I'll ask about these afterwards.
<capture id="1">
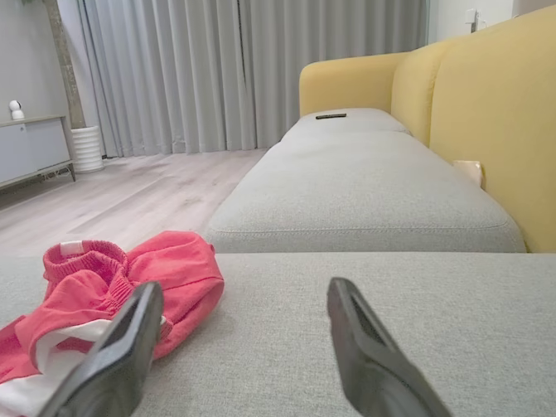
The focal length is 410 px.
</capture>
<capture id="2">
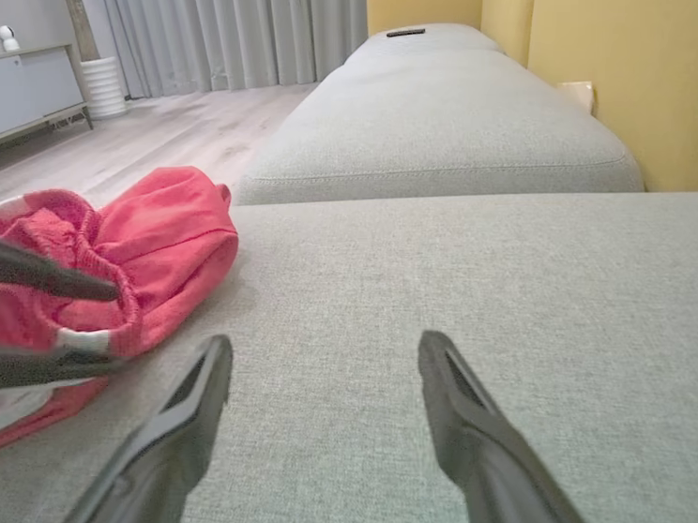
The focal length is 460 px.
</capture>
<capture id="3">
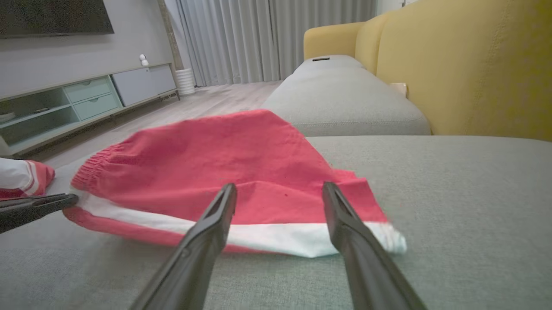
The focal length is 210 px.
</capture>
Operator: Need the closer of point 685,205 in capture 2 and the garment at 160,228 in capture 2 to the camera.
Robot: The garment at 160,228 in capture 2 sits closer.
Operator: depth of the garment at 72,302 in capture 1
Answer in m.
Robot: Estimated at 0.25 meters.
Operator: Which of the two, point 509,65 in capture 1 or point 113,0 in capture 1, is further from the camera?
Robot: That's point 113,0 in capture 1.
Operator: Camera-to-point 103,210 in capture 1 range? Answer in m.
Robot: Approximately 2.25 meters.
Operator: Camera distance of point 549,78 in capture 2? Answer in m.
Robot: About 1.22 meters.
